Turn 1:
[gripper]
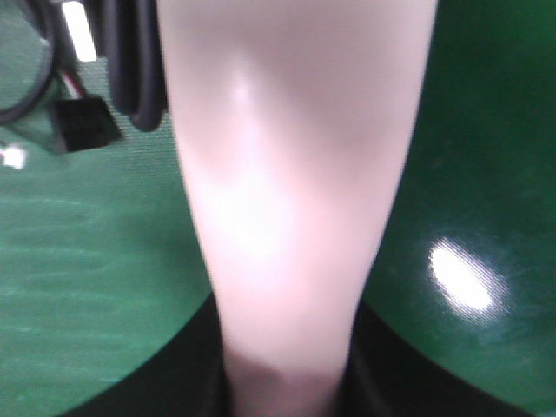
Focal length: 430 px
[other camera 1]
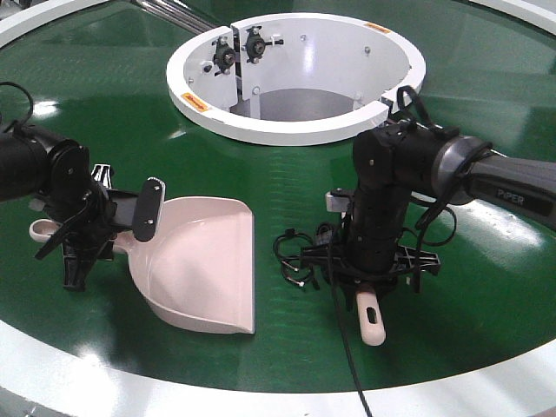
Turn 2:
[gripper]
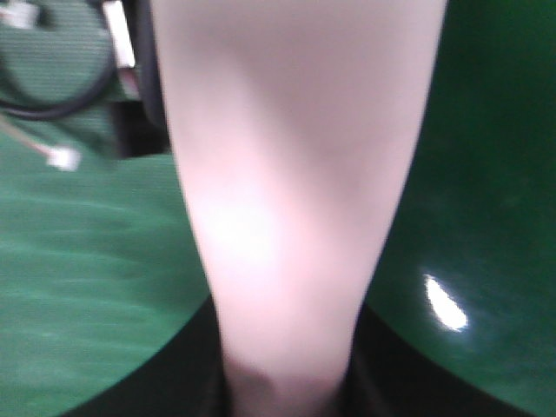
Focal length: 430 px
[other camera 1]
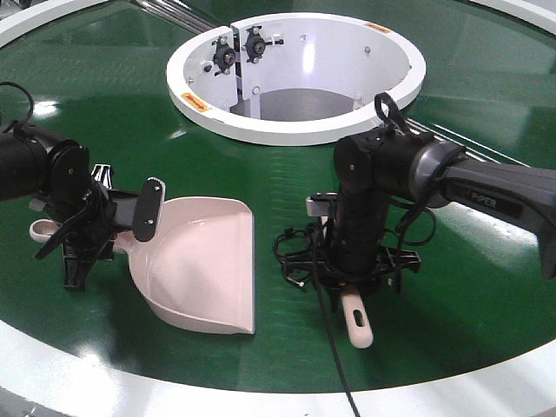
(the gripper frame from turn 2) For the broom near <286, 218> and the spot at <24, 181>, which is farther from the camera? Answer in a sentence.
Seen from the camera, of the broom near <286, 218> and the spot at <24, 181> the further one is the spot at <24, 181>.
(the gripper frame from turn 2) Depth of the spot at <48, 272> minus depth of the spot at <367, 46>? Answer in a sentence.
Subtracting the depth of the spot at <367, 46> from that of the spot at <48, 272> gives 9.3 centimetres.
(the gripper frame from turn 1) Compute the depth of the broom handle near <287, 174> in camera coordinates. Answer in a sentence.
Seen from the camera, the broom handle near <287, 174> lies at a depth of 7.0 centimetres.
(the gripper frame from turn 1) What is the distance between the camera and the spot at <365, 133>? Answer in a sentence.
The estimated depth of the spot at <365, 133> from the camera is 7.0 centimetres.
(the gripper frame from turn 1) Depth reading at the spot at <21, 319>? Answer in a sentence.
Looking through the camera, the spot at <21, 319> is about 17.8 centimetres away.
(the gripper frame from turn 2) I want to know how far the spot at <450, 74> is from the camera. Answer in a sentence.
The z-distance from the camera to the spot at <450, 74> is 12.3 centimetres.
